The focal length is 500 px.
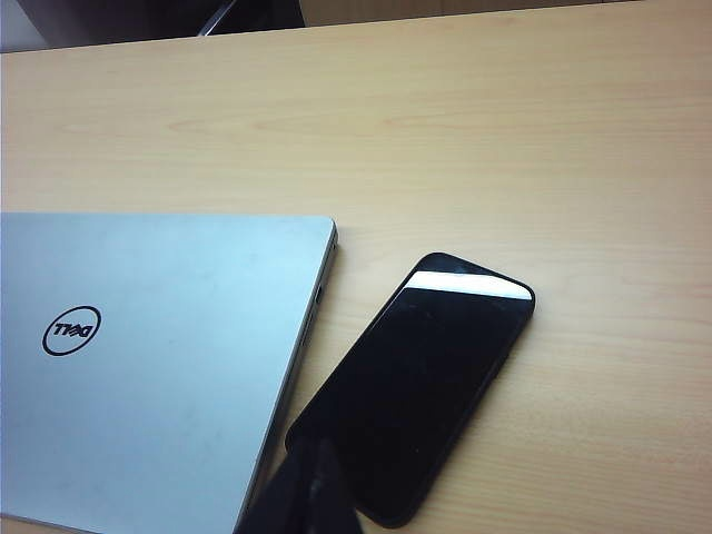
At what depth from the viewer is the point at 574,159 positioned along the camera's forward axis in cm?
40.1

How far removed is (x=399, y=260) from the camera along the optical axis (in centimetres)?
36.2

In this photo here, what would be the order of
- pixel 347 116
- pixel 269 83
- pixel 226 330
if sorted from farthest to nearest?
1. pixel 269 83
2. pixel 347 116
3. pixel 226 330

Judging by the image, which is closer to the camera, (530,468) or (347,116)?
(530,468)

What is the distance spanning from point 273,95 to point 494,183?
283mm

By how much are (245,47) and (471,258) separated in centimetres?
46.5

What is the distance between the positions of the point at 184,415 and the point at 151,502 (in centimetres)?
4.6

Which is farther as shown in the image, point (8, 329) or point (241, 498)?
point (8, 329)

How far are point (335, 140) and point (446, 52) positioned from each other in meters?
0.179

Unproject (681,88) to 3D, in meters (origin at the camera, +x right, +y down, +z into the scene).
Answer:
(0.276, -0.153, 0.439)

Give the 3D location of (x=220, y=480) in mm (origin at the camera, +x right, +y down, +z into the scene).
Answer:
(-72, 109, 258)

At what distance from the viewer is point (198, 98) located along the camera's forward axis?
0.581 meters

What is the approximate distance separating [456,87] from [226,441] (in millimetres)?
391

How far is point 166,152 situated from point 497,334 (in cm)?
38.4

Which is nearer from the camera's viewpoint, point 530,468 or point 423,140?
point 530,468

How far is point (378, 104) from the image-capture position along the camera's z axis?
50.7 cm

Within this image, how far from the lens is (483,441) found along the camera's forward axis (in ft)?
0.879

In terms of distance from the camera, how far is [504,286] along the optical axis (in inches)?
12.47

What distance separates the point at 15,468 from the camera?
0.926ft

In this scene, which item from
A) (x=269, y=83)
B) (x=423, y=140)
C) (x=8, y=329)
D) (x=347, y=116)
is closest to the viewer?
(x=8, y=329)

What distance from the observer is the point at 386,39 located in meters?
0.597

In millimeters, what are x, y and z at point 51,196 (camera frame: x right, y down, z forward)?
(-303, -67, 496)

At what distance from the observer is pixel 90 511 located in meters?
0.259
